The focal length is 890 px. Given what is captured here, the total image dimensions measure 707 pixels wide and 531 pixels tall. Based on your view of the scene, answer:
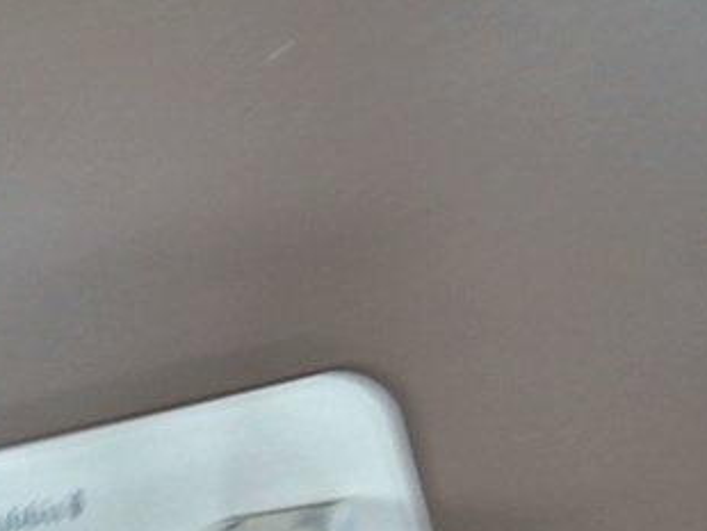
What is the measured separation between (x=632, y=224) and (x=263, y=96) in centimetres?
19.2

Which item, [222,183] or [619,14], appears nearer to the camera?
[619,14]

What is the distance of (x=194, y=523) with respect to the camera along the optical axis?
490 mm

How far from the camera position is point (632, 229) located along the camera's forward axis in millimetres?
438

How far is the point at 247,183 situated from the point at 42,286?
5.06 inches

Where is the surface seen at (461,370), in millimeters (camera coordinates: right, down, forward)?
(56, 55, 461)

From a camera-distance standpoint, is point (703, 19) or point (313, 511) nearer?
point (703, 19)

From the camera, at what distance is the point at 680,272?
0.440 meters

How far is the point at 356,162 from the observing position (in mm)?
448

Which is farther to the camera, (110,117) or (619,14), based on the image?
(110,117)

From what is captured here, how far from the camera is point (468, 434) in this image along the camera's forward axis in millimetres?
466

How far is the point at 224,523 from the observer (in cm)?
48.5

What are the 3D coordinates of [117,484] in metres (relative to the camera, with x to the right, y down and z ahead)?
(-0.135, 0.125, 0.492)

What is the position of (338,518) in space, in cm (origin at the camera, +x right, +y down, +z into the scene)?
(-0.8, 13.6, 46.3)

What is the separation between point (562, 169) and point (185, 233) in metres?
0.193

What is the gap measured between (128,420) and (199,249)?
106mm

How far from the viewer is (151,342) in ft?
1.565

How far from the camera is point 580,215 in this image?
0.440m

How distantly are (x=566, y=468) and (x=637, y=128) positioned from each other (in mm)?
177

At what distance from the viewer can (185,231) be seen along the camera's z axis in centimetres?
46.4

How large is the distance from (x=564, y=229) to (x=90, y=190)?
0.800ft
